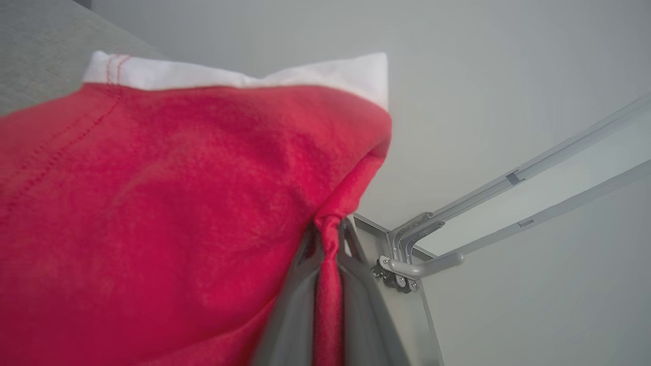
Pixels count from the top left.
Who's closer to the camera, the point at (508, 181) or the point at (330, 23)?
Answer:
the point at (330, 23)
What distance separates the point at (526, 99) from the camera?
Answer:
about 517 millimeters
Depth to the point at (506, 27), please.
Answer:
about 420 millimeters
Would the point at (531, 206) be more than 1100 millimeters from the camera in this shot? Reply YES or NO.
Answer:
NO
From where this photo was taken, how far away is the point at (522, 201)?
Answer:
about 667 millimeters
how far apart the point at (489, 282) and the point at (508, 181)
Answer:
about 280 millimeters
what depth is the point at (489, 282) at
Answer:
about 635 millimeters
